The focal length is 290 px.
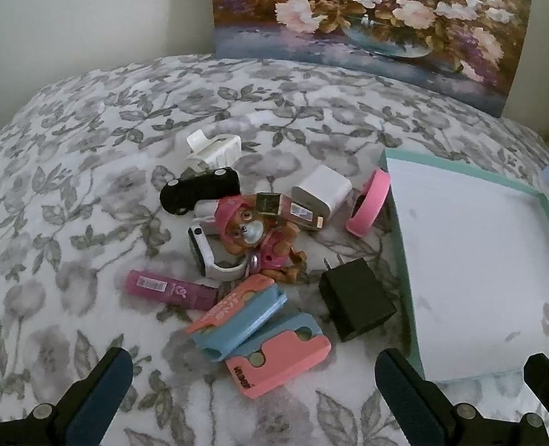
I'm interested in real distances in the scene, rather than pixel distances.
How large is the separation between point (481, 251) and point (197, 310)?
0.29 metres

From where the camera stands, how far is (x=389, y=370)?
0.303 ft

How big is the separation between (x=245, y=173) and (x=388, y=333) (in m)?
0.20

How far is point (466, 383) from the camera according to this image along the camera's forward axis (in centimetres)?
17.6

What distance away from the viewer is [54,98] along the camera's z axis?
45.4 cm

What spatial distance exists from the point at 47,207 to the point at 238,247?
10.19 inches

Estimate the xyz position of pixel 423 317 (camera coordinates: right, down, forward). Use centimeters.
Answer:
(12.8, 7.4, 21.0)

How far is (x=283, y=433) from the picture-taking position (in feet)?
0.52

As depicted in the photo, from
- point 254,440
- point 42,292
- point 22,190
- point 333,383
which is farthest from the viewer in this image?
point 22,190

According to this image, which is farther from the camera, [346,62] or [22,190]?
[346,62]

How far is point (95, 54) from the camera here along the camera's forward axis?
0.51 metres

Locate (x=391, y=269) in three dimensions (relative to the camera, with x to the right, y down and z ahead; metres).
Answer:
(0.104, 0.038, 0.238)

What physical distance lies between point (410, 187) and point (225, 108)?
254mm

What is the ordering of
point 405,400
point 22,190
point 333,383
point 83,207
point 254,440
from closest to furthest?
point 405,400
point 254,440
point 333,383
point 83,207
point 22,190

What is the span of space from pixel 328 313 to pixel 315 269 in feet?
0.13

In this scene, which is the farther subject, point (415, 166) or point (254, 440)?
point (415, 166)

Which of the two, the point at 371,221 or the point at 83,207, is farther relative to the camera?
the point at 83,207

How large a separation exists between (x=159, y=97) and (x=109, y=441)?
1.468 feet

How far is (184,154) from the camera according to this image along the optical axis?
1.025 feet

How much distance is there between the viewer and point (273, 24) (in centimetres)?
42.6

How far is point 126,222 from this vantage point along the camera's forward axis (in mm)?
257

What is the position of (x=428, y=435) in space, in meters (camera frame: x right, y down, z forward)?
(0.048, 0.060, 0.059)

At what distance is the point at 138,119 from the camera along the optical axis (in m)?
0.36
